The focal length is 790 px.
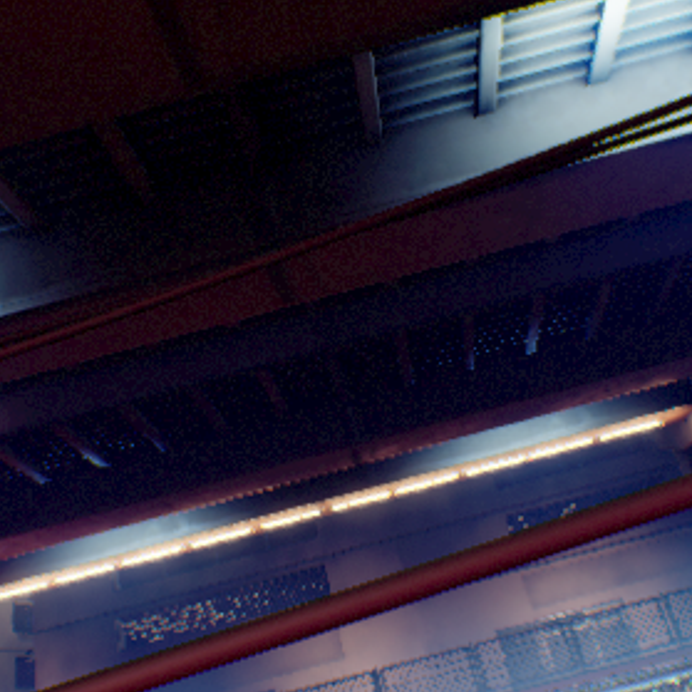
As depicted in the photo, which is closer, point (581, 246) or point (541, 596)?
point (581, 246)

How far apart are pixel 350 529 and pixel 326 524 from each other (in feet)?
4.42

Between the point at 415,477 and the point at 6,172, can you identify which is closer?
the point at 6,172

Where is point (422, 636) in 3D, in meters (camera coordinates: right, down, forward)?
(3.79, 14.19, 39.99)

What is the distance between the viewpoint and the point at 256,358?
63.6ft

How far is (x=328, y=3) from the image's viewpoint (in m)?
7.74

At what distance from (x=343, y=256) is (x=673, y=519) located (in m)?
34.2

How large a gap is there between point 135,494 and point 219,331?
23.9 feet

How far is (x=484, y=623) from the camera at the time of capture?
39.9m

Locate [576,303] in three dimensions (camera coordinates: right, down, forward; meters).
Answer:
(6.11, -1.18, 21.03)

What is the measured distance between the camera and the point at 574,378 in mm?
21819

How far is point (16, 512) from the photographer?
22283 mm

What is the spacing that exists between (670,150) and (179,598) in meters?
36.8

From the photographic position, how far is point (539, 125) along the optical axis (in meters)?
11.8

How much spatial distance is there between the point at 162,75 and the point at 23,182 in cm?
443

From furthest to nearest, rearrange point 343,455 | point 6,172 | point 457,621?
point 457,621 > point 343,455 > point 6,172

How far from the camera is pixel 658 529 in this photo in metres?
40.5

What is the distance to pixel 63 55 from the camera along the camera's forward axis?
7566 mm

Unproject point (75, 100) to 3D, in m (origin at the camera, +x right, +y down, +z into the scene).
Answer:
(-2.81, -2.58, 8.12)

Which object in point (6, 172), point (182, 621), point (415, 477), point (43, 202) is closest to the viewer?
point (6, 172)

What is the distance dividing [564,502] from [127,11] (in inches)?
1544

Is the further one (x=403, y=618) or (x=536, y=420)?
(x=403, y=618)

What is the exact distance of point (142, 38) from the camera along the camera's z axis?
7.60 meters
